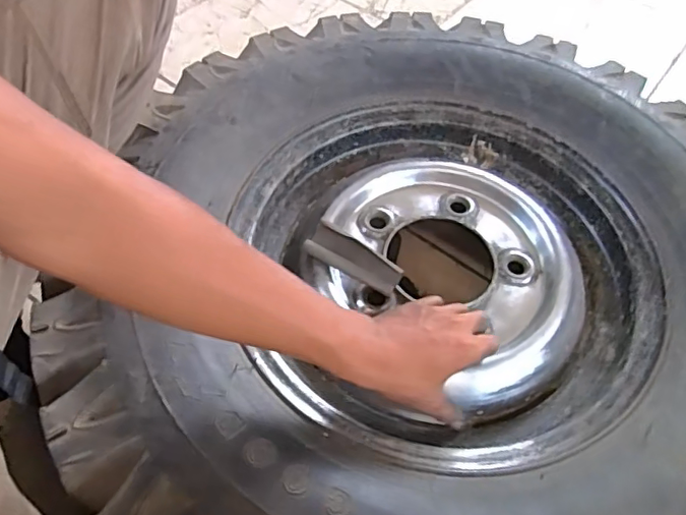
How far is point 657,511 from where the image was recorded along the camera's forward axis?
410mm

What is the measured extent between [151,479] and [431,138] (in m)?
0.495

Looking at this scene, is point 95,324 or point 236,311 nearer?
point 236,311

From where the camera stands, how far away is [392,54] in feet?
2.328

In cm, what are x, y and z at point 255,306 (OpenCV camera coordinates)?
(-5.8, 3.2, 37.6)

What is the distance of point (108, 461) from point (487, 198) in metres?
0.456

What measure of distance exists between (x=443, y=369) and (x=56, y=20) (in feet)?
1.368

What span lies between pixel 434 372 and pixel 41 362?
0.331 meters

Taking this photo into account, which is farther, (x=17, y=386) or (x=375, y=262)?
(x=375, y=262)

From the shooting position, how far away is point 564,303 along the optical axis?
0.556 m

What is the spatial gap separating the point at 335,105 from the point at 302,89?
0.044 meters

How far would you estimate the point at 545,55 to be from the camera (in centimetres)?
70.3

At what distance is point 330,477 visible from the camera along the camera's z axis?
43.4 cm

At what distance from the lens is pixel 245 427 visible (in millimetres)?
447

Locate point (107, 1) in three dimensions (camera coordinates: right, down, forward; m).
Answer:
(-0.196, -0.213, 0.477)

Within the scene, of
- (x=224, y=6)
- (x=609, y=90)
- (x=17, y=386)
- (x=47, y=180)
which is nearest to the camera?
(x=47, y=180)

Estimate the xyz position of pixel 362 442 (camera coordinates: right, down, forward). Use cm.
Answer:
(1.6, 15.4, 47.4)

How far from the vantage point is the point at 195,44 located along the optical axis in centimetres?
103.6

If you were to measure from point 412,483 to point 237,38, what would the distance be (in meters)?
0.877

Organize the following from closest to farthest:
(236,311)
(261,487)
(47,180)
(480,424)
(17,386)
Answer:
(47,180) < (236,311) < (261,487) < (17,386) < (480,424)

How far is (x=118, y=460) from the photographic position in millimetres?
438

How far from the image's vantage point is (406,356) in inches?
17.86

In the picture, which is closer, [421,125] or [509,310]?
[509,310]
